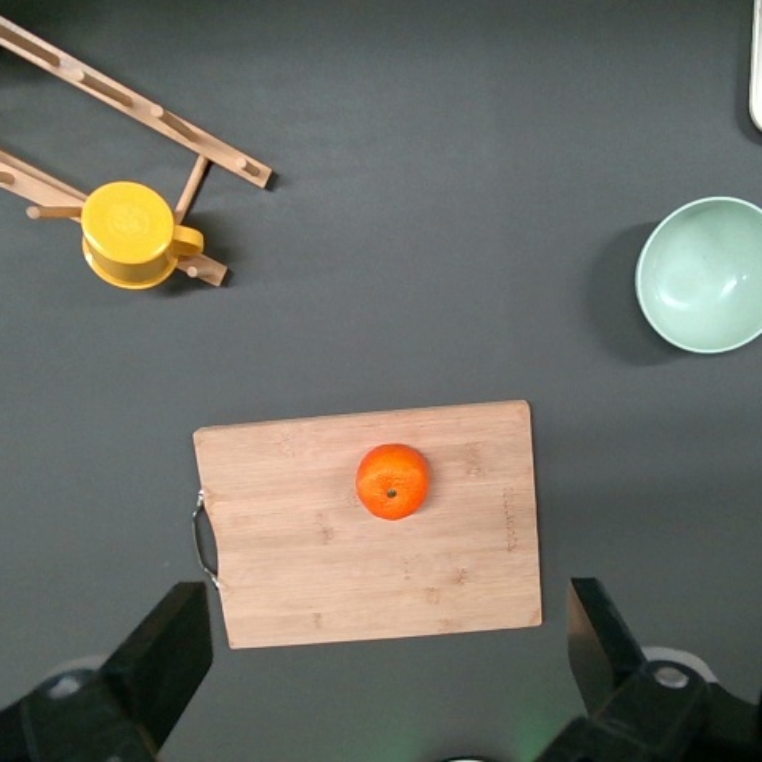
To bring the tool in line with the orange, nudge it left.
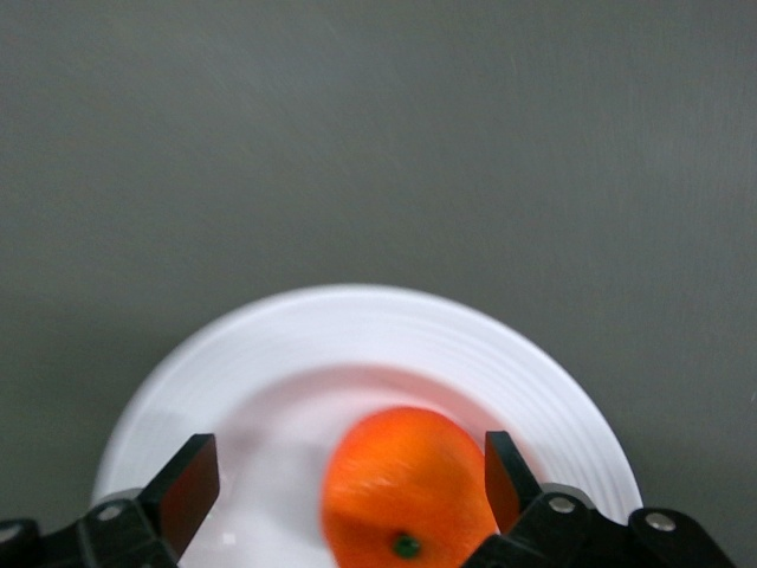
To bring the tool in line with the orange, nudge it right.
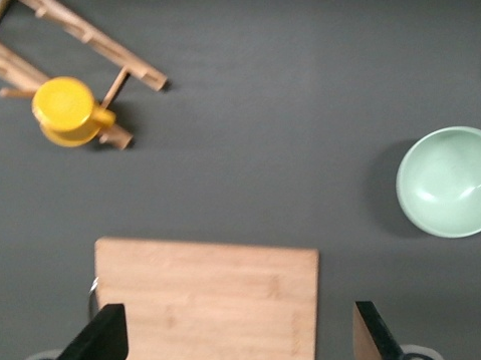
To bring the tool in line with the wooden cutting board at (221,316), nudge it left.
